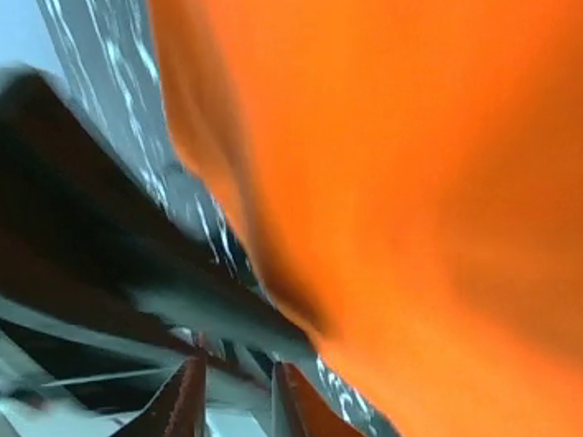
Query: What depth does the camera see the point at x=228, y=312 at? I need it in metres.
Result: Close to 0.200 metres.
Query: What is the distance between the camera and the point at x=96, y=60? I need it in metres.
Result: It's 0.502 metres away.
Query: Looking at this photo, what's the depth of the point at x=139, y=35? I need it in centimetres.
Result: 36.7 centimetres from the camera.
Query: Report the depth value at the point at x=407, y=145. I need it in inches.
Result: Its depth is about 5.4 inches.
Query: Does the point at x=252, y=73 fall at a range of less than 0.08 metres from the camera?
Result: No.
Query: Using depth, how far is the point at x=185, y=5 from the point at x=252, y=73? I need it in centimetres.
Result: About 3.7 centimetres.
